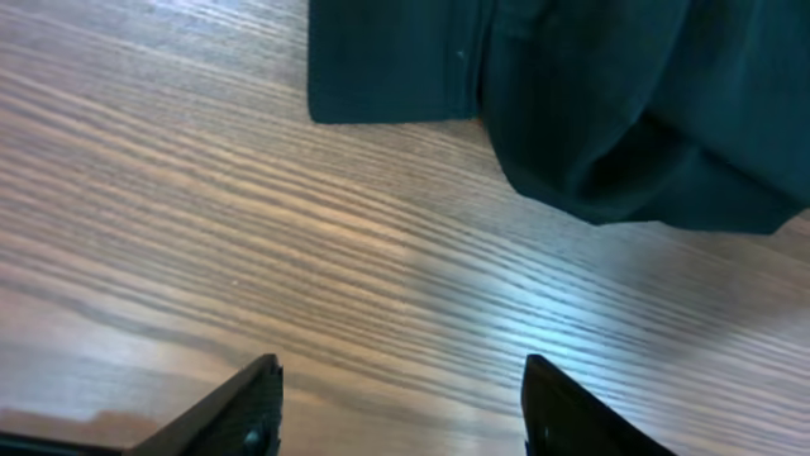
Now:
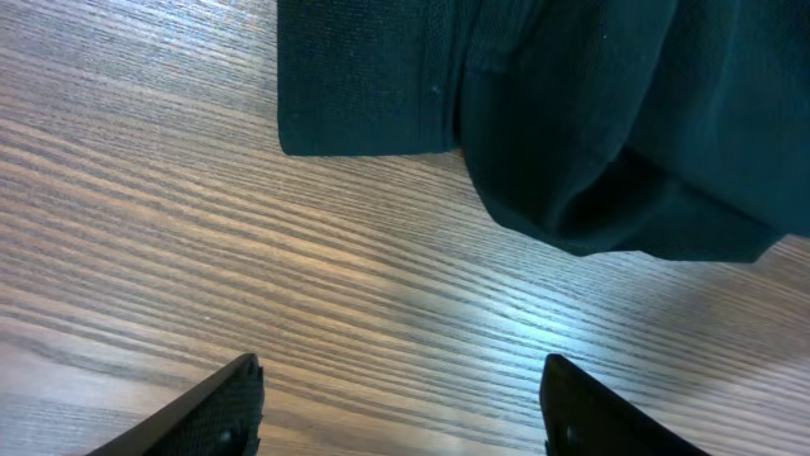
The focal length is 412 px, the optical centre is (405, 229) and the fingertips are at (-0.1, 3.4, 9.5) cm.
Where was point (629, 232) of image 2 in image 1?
[647, 197]
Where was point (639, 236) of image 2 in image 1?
[657, 202]
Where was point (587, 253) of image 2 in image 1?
[604, 221]
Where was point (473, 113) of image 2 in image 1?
[496, 82]
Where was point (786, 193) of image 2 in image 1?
[808, 164]
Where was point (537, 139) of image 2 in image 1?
[557, 108]
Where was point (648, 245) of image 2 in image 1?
[666, 214]
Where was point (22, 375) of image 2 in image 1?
[64, 333]
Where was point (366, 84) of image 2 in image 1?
[395, 49]
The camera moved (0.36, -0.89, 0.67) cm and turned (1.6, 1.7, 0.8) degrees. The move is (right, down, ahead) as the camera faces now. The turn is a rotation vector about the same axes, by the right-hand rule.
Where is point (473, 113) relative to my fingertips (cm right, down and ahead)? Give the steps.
In image 1: (496, 82)
Lens distortion: small
With the camera's turn undone = (496, 82) rotated by (-1.6, -1.7, -0.8) degrees = (481, 95)
Disparity in y = 95 - 113 = -18 px
Pixels from centre = 95 - 229 = -134 px
Depth = (focal length · move down - pixels from centre · move ahead) / disparity = (412 · (-0.89) - (-134) · 0.67) / (-18) = (-366.68 - (-89.78)) / (-18) = -276.9 / (-18) = 15.4 cm
Right of the camera = (x - centre x) · depth / focal length = (473 - 405) · 15.4 / 412 = 2.5 cm
Down from the camera = (y - centre y) · depth / focal length = (113 - 229) · 15.4 / 412 = -4.3 cm
From the fingertips = (right, down, depth) - fingertips = (2.5, -4.3, 15.4) - (-0.1, 3.4, 9.5) = (2.6, -7.7, 5.9) cm
Is that point where the fingertips would close? no
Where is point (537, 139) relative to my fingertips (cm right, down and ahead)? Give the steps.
In image 1: (557, 108)
Lens distortion: small
With the camera's turn undone = (557, 108) rotated by (-1.6, -1.7, -0.8) degrees = (541, 120)
Disparity in y = 120 - 139 = -19 px
Pixels from centre = 120 - 229 = -109 px
Depth = (focal length · move down - pixels from centre · move ahead) / disparity = (412 · (-0.89) - (-109) · 0.67) / (-19) = (-366.68 - (-73.03)) / (-19) = -293.65 / (-19) = 15.5 cm
Right of the camera = (x - centre x) · depth / focal length = (537 - 405) · 15.5 / 412 = 5.0 cm
Down from the camera = (y - centre y) · depth / focal length = (139 - 229) · 15.5 / 412 = -3.4 cm
From the fingertips = (right, down, depth) - fingertips = (5.0, -3.4, 15.5) - (-0.1, 3.4, 9.5) = (5.1, -6.8, 6.0) cm
Is that point where the fingertips would close? no
